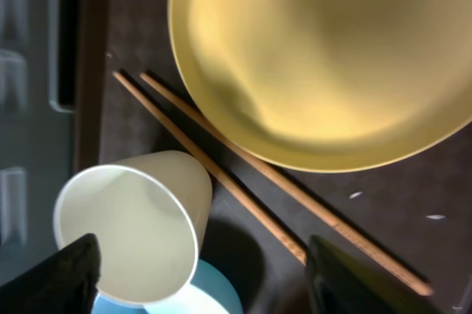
Which way, right or left in the image, would the small white cup at pixel (135, 201) be shoved if the chopstick at pixel (381, 257) were pushed straight into it? left
Nudging the chopstick at pixel (381, 257) sideways with fingers on its left side in the camera's view: away from the gripper or toward the gripper? away from the gripper
Which half of the frame is the better place to drop a tool that must not touch the small white cup at pixel (135, 201), right or left? right
Rotating the picture 90 degrees counterclockwise, which would sit farther left, the small white cup at pixel (135, 201) or the chopstick at pixel (381, 257)? the small white cup
